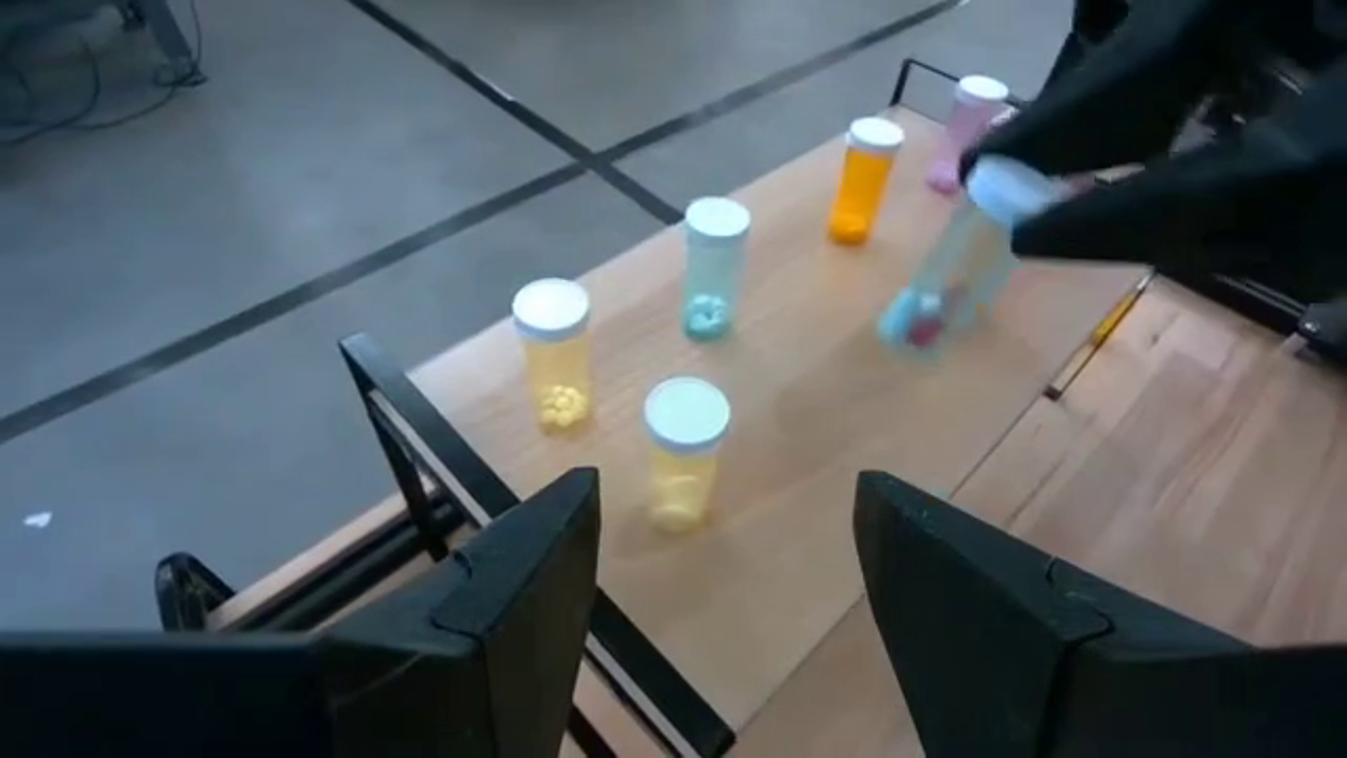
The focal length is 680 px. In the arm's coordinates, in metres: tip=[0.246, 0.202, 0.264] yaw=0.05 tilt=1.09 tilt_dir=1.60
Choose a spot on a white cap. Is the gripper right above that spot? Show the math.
White cap: at (685, 401)
Where the gripper would land: (698, 704)
Gap right in the image ~ -0.005 m
Gap up in the image ~ 0.081 m
Image right, in the arm's axes = (cos(yaw), sin(yaw)) = (cos(0.05), sin(0.05)) = (0.999, 0.050)
Image up, in the arm's axes = (-sin(yaw), cos(yaw)) = (-0.050, 0.999)
Move = gap right * image right + gap up * image up = -0.005 * (0.999, 0.050) + 0.081 * (-0.050, 0.999) = (-0.009, 0.081) m
Target = tip + move = (0.246, 0.202) + (-0.009, 0.081) = (0.237, 0.283) m
Length of the move = sqrt((-0.009)**2 + 0.081**2) = 0.081 m
Lined up (within 0.02 m)? 0.081 >= 0.02, so no
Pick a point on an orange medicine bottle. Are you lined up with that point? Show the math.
Orange medicine bottle: at (872, 135)
Where the gripper would land: (698, 704)
Gap right in the image ~ 0.087 m
Gap up in the image ~ 0.254 m
Image right, in the arm's axes = (cos(yaw), sin(yaw)) = (cos(0.05), sin(0.05)) = (0.999, 0.050)
Image up, in the arm's axes = (-sin(yaw), cos(yaw)) = (-0.050, 0.999)
Move = gap right * image right + gap up * image up = 0.087 * (0.999, 0.050) + 0.254 * (-0.050, 0.999) = (0.074, 0.258) m
Target = tip + move = (0.246, 0.202) + (0.074, 0.258) = (0.320, 0.460) m
Length of the move = sqrt(0.074**2 + 0.258**2) = 0.268 m
Lined up (within 0.02 m)? 0.268 >= 0.02, so no
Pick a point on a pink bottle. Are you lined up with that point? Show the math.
Pink bottle: at (979, 93)
Where the gripper would land: (698, 704)
Gap right in the image ~ 0.158 m
Gap up in the image ~ 0.311 m
Image right, in the arm's axes = (cos(yaw), sin(yaw)) = (cos(0.05), sin(0.05)) = (0.999, 0.050)
Image up, in the arm's axes = (-sin(yaw), cos(yaw)) = (-0.050, 0.999)
Move = gap right * image right + gap up * image up = 0.158 * (0.999, 0.050) + 0.311 * (-0.050, 0.999) = (0.142, 0.319) m
Target = tip + move = (0.246, 0.202) + (0.142, 0.319) = (0.388, 0.521) m
Length of the move = sqrt(0.142**2 + 0.319**2) = 0.349 m
Lined up (within 0.02 m)? 0.349 >= 0.02, so no
